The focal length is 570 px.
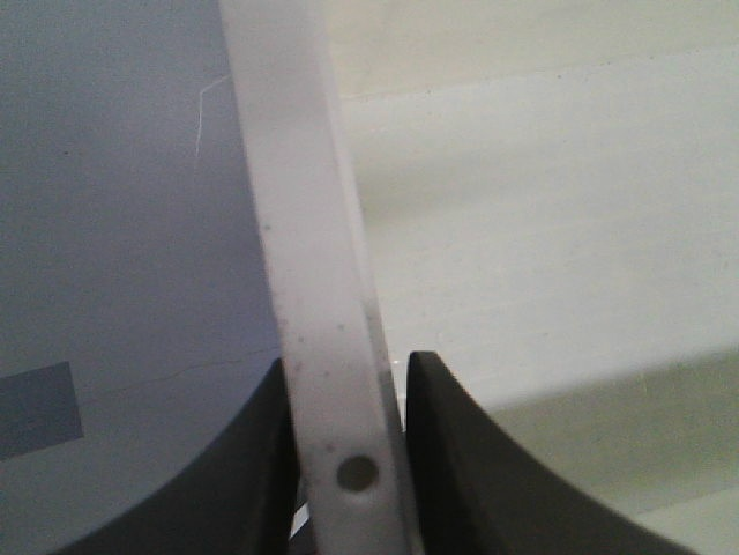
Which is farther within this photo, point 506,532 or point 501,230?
point 501,230

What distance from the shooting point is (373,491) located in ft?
0.265

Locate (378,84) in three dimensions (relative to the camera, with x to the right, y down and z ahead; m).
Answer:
(0.011, -0.080, 0.273)

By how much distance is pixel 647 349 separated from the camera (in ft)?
1.042

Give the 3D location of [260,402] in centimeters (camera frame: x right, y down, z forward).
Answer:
(-1.6, 2.6, 9.5)

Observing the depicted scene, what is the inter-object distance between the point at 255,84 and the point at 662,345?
306 mm

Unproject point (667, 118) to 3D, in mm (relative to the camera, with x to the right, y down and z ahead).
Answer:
(178, -75, 325)

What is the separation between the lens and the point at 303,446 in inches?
3.23

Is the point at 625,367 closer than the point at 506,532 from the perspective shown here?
No

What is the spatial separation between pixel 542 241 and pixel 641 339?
0.079 meters

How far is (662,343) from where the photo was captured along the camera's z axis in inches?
12.56

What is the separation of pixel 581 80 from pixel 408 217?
4.85 inches

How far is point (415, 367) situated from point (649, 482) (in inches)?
10.65

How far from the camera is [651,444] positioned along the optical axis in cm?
31.5

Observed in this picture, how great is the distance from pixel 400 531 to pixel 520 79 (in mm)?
277

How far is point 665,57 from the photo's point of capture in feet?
1.062

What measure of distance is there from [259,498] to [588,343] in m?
0.282

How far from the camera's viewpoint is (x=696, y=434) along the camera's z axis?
0.318m

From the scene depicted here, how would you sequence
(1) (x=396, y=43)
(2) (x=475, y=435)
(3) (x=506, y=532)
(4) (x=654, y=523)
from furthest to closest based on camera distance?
(4) (x=654, y=523) > (1) (x=396, y=43) > (2) (x=475, y=435) > (3) (x=506, y=532)

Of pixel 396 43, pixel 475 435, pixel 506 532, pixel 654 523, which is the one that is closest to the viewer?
pixel 506 532

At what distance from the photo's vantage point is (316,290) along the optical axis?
0.086 meters

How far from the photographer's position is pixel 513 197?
12.31 inches

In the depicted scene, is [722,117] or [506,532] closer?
[506,532]
